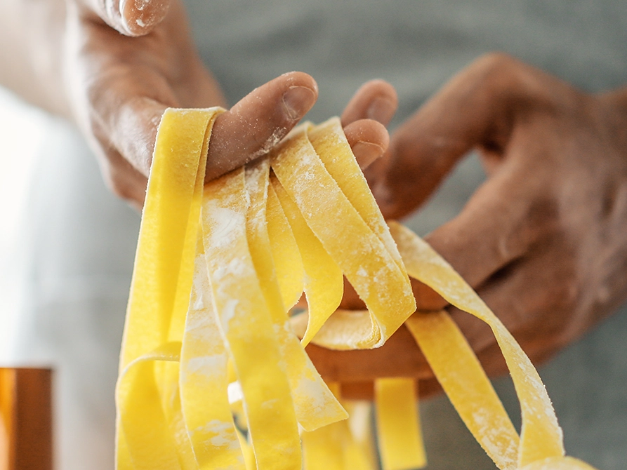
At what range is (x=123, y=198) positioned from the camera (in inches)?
18.9

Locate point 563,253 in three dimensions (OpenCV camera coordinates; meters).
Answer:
(0.11, 0.01, 0.49)

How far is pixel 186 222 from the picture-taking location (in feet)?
1.16

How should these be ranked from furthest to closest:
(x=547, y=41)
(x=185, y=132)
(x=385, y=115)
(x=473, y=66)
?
1. (x=547, y=41)
2. (x=473, y=66)
3. (x=385, y=115)
4. (x=185, y=132)

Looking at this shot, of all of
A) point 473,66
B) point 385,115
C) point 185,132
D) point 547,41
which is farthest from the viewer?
point 547,41

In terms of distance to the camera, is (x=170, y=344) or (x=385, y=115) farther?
(x=385, y=115)

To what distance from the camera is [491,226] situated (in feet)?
1.49

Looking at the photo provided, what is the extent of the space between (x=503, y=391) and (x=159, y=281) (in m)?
0.29

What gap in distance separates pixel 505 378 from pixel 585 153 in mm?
133

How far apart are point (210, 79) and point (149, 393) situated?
0.70ft

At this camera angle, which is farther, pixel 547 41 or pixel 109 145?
pixel 547 41

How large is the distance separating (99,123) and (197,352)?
130 millimetres

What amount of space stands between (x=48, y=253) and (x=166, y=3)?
1.13 ft

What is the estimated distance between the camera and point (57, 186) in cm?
71

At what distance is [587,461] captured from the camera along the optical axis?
61 centimetres

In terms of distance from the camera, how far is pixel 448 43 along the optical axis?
0.65 meters

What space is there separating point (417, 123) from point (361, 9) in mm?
185

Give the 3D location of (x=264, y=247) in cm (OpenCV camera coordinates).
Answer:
(-2, 0, 35)

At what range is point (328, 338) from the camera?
0.39 metres

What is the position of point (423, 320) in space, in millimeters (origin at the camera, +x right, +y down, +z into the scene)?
(41, 32, 403)

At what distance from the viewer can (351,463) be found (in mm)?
437

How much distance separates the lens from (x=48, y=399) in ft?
1.55
